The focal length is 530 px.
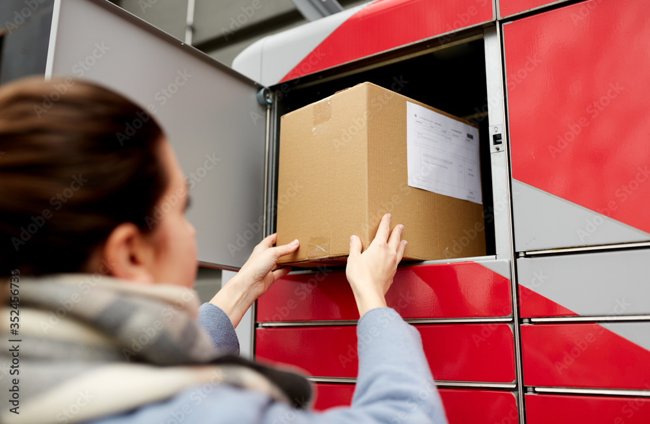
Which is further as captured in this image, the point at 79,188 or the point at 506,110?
the point at 506,110

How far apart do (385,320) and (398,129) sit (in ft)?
2.22

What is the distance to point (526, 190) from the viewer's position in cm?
133

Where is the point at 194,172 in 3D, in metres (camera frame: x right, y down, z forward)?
(-0.36, -0.11, 1.48)

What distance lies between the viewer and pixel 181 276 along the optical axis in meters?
0.74

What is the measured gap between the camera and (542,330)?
1252mm

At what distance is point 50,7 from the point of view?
1.16 meters

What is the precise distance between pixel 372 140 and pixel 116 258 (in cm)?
85

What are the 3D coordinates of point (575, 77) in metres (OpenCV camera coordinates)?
(0.62, -0.33, 1.31)

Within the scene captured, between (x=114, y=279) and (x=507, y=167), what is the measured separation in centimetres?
105

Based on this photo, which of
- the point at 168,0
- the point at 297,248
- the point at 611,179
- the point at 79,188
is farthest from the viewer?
the point at 168,0

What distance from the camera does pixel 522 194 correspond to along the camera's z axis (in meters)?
1.33

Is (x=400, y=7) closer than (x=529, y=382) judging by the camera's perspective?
No

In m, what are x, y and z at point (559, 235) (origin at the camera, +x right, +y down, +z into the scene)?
(0.56, 0.05, 1.27)

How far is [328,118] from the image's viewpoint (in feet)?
4.79

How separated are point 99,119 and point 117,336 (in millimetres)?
252

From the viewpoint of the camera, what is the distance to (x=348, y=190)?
1.37 m

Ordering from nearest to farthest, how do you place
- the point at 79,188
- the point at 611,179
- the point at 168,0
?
the point at 79,188 → the point at 611,179 → the point at 168,0

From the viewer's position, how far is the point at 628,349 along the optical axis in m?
1.15

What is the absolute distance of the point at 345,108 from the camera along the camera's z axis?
142cm

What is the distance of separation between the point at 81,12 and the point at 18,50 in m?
0.18

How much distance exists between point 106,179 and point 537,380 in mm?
1066
